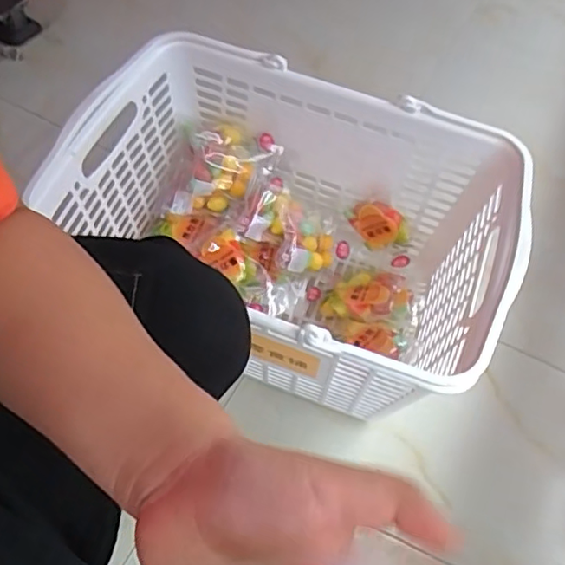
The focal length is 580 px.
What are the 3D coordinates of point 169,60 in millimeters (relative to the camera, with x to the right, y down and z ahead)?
(-129, -254, 663)

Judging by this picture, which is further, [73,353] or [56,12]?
[56,12]

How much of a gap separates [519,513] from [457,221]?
333 millimetres

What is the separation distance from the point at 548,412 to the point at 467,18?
75.8 centimetres

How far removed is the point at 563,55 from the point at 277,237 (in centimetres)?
74.8

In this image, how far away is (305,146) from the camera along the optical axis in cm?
70.1

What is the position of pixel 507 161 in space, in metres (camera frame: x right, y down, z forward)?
(0.229, -0.123, 0.591)

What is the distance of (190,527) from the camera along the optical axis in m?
0.212

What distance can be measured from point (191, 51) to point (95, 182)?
192mm

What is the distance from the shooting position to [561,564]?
605mm

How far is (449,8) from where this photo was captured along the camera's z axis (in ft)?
3.420

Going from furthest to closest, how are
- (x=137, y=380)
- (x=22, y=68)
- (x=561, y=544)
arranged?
(x=22, y=68) → (x=561, y=544) → (x=137, y=380)

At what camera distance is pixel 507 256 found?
0.537 m

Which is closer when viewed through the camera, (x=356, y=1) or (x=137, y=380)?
(x=137, y=380)

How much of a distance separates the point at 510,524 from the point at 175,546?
1.751 ft

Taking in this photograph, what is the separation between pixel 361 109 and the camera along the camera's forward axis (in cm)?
63.0

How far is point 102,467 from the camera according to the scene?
0.241 m

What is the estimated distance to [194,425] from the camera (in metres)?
0.234

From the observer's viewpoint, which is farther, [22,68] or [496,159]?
[22,68]

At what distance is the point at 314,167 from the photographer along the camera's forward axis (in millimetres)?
718

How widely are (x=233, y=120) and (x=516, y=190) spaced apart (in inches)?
13.42

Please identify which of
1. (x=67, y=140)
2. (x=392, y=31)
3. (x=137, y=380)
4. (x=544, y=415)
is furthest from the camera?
(x=392, y=31)

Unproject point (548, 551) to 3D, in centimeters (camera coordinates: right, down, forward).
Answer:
(28.1, 28.4, 61.2)
